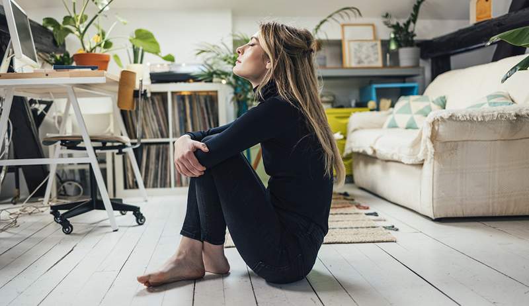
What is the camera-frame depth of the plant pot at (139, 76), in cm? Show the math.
Edges: (128, 64), (146, 88)
True span parallel to the image plane ~ 21.2 cm
Apparent span = sqrt((146 - 128)**2 + (88 - 64)**2) = 30 px
Focal length ~ 450 px
Distance from the camera = focal length * true span / apparent span = 450 * 21.2 / 30 = 318.0 cm
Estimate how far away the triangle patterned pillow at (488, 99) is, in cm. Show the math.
Edges: (466, 108), (515, 103)
True span parallel to the image plane ~ 28.8 cm
Apparent span = sqrt((515 - 466)**2 + (108 - 103)**2) = 49 px
Distance from the camera = focal length * true span / apparent span = 450 * 28.8 / 49 = 264.5 cm
